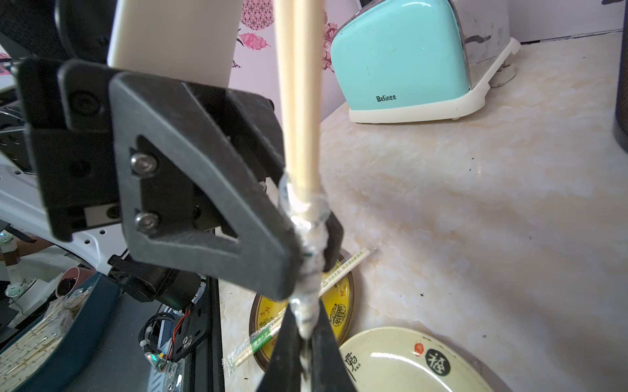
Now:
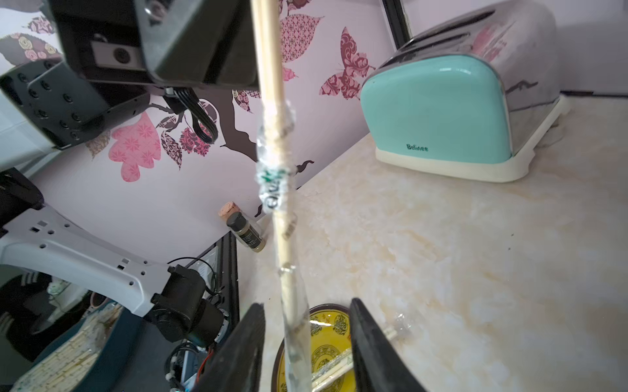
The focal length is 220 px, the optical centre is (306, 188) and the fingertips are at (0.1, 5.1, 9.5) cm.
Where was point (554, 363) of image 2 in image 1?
[508, 248]
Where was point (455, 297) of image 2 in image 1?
[423, 217]
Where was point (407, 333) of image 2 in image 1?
[379, 254]
